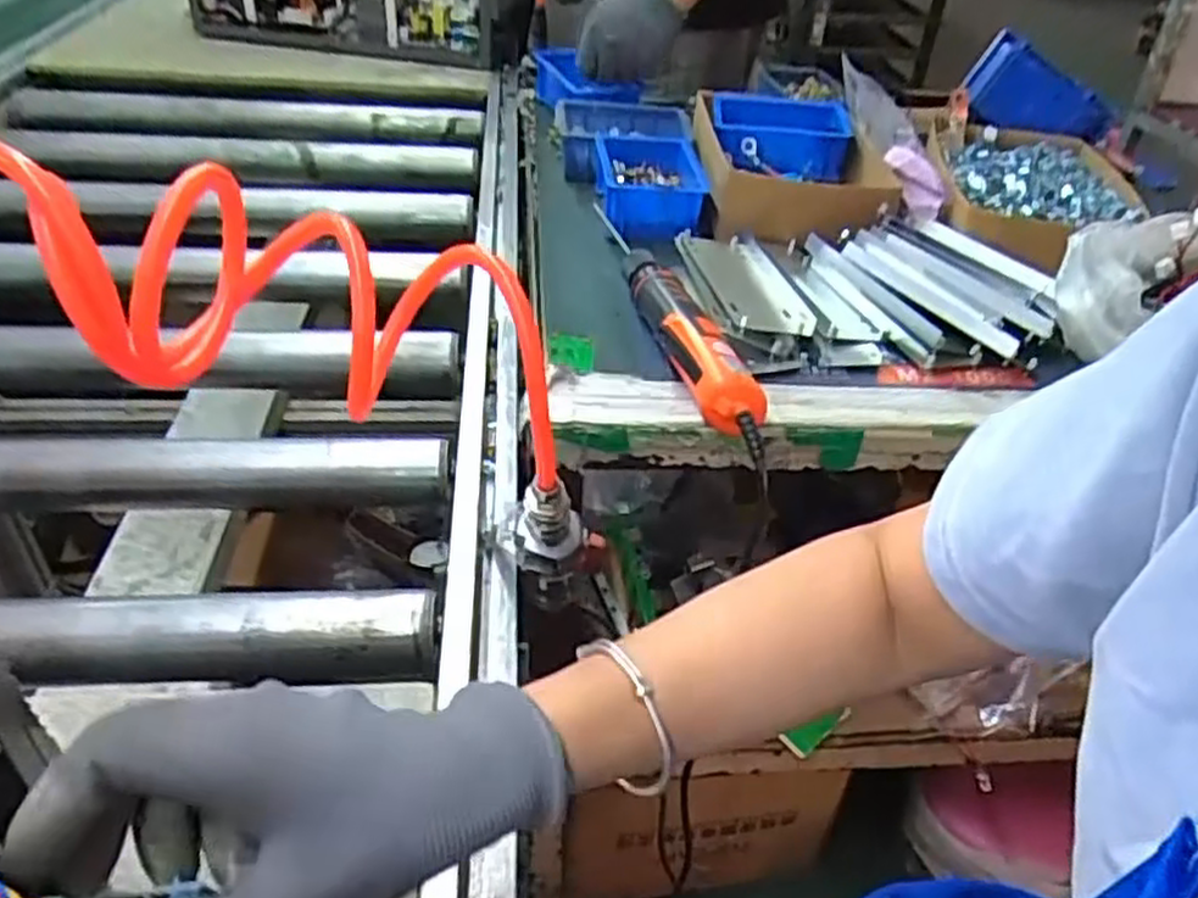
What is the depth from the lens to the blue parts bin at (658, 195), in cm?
91.4
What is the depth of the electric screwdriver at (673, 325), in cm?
69.6
